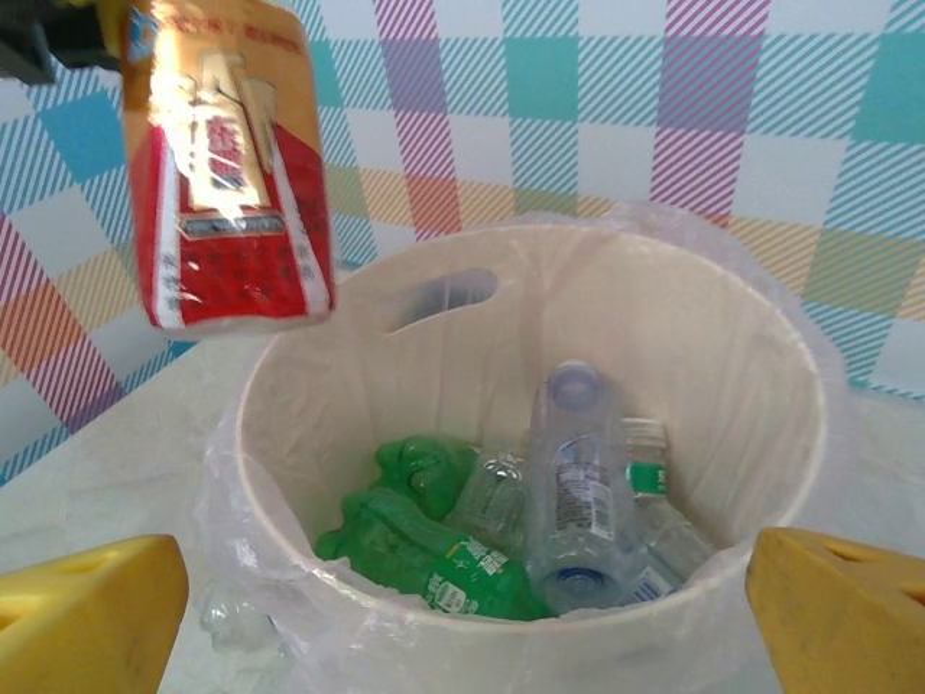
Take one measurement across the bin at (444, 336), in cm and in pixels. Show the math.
Real size: about 25.1 cm
Opposite edges: (210, 448), (839, 448)
Size in the image = 839 - 210 = 629 px
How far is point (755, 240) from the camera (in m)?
0.611
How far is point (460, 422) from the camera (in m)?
0.448
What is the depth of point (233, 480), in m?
0.228
